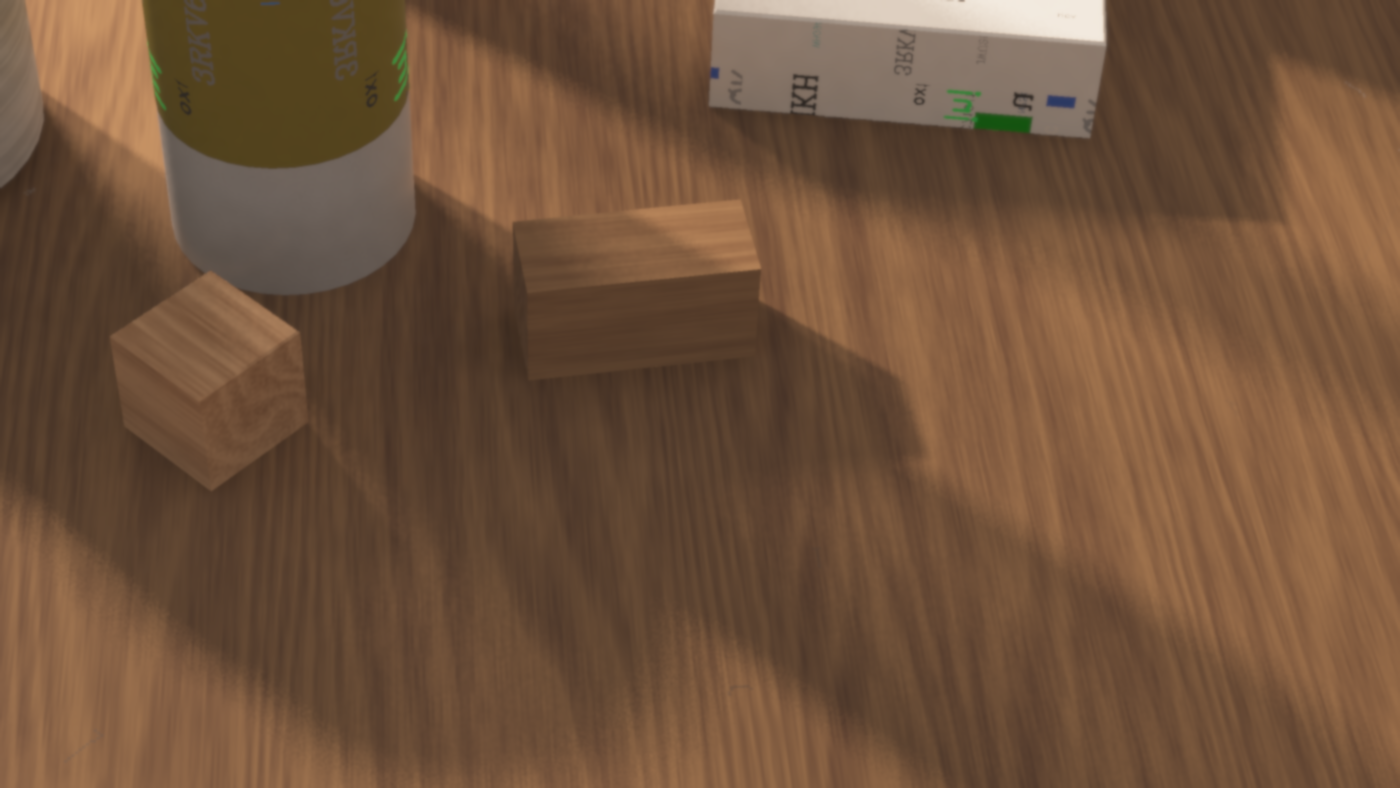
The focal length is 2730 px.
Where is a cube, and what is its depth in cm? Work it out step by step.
Location: (210, 379)
Edge pixels: (159, 305), (264, 452)
Apparent size = √((264 - 159)² + (452 - 305)²) = 181 px
Physical size ≈ 4.1 cm
Distance = focal length · physical size / apparent size = 2730 · 4.1 / 181 = 61.8 cm
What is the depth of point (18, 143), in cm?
67.4
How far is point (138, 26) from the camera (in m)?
0.73
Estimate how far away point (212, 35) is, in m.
0.60
